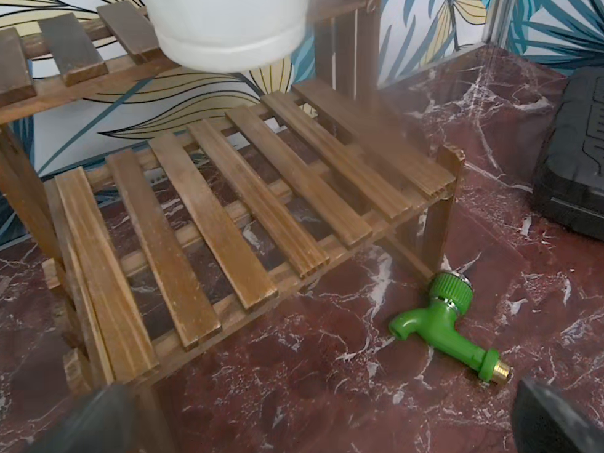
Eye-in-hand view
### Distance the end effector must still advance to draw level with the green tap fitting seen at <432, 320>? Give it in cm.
22.6 centimeters.

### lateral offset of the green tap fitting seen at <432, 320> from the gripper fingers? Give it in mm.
Right by 108 millimeters.

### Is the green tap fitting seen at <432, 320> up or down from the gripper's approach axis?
Down.

